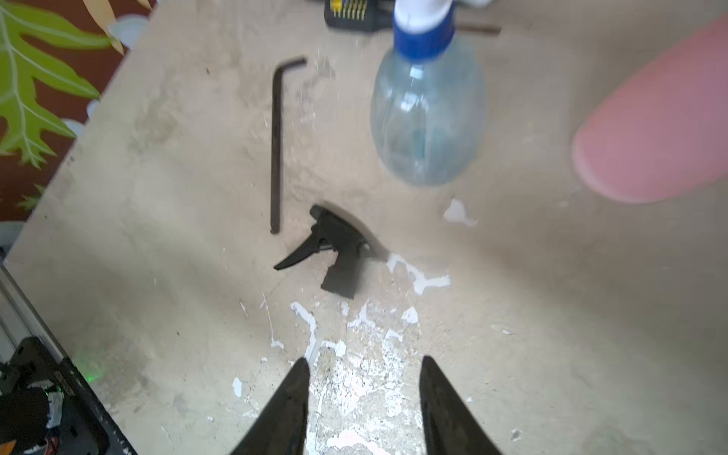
the bottle at x=429, y=125 vs the spot at x=548, y=382 nearer camera	bottle at x=429, y=125
depth at the spot at x=352, y=30 (m)	0.299
est. distance the spot at x=163, y=348 to the bottle at x=429, y=125 (m)	0.358
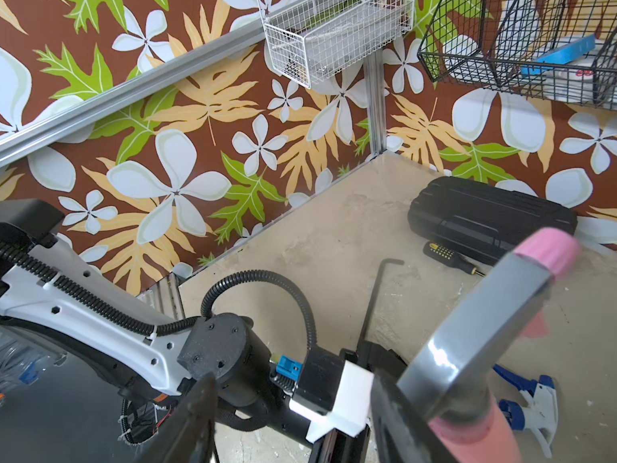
the spot at x=546, y=430 vs the spot at x=366, y=440 nearer camera	spot at x=366, y=440
depth at the spot at x=190, y=258 (m)	0.733
est. distance the spot at x=349, y=256 to the spot at x=276, y=143 (m)	0.335
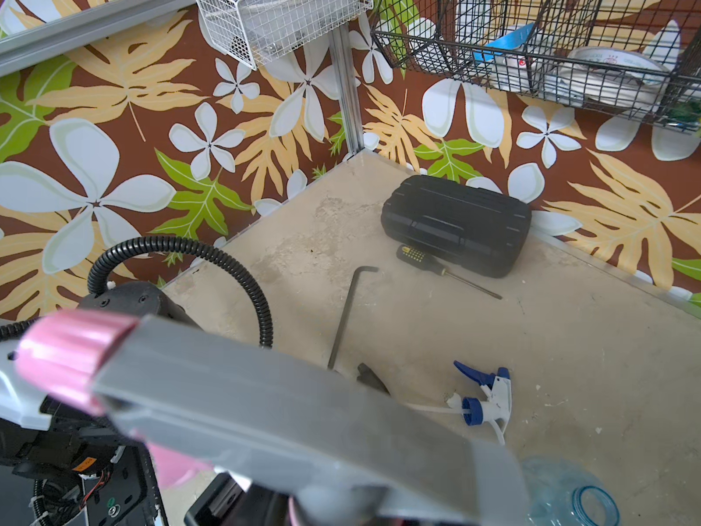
the black hex key at x=345, y=314 vs the spot at x=536, y=499 nearer camera	spot at x=536, y=499
depth at the spot at x=568, y=392 (m)	0.396
est. distance the spot at x=426, y=445 to the black hex key at x=345, y=314 (m)	0.462
